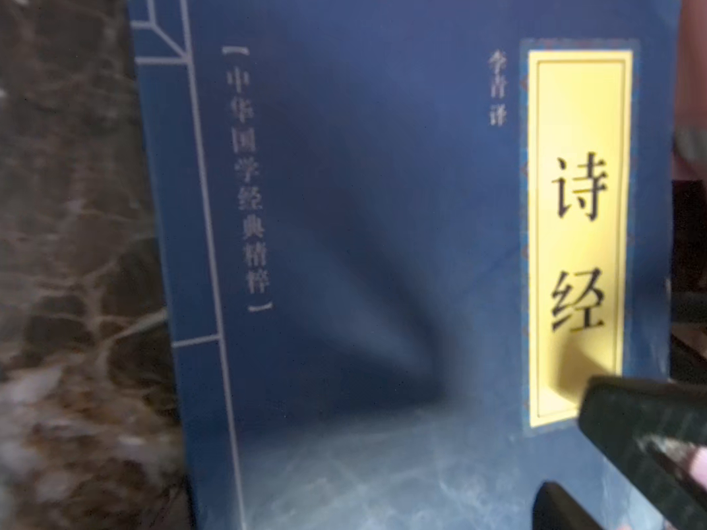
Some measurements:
**What distance is there between the yellow label near (580,82) and the book near (408,140), in millimeters?**
about 49 mm

**How far from the camera would you say the book is, in millimeters?**
about 97 mm

**Could you estimate how far the yellow label is from the camera, in millimeters?**
about 110 mm

